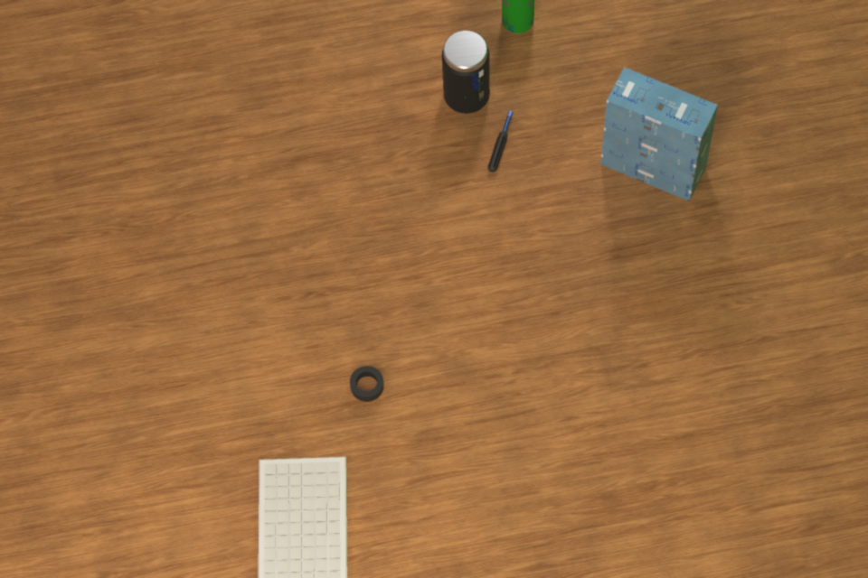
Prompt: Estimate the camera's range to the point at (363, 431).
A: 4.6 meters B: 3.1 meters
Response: B: 3.1 meters

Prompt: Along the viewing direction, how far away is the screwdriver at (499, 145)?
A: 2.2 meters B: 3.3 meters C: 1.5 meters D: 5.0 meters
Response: B: 3.3 meters

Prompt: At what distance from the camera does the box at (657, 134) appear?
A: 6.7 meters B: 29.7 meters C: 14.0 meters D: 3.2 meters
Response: D: 3.2 meters

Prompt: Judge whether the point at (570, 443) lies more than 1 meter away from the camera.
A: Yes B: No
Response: A: Yes

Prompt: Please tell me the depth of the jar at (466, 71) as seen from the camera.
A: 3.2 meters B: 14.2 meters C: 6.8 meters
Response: A: 3.2 meters

